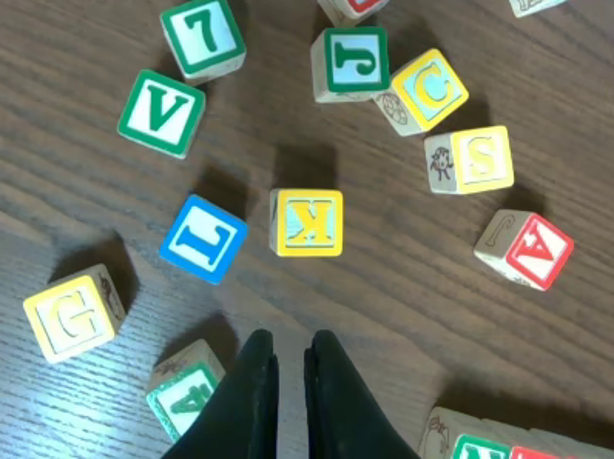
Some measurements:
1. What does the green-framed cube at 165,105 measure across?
approximately 3.1 cm
